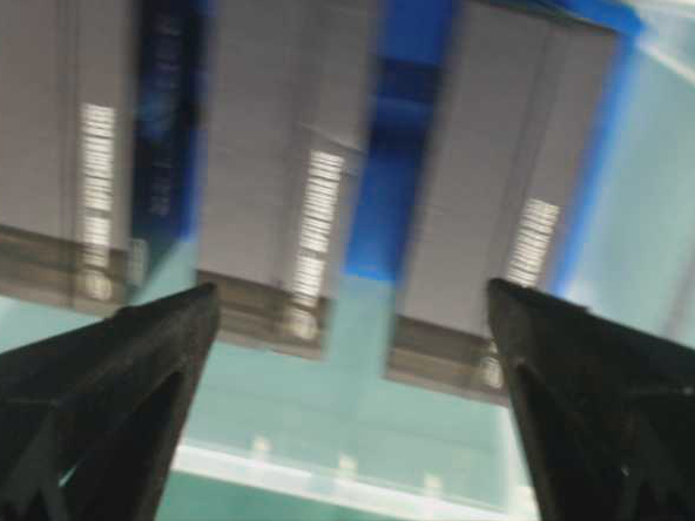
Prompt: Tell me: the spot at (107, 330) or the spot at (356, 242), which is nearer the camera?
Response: the spot at (107, 330)

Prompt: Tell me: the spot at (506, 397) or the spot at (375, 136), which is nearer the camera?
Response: the spot at (506, 397)

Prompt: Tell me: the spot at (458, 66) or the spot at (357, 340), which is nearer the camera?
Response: the spot at (458, 66)

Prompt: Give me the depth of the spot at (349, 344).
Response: 0.343m

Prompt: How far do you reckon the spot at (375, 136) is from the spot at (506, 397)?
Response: 0.133m

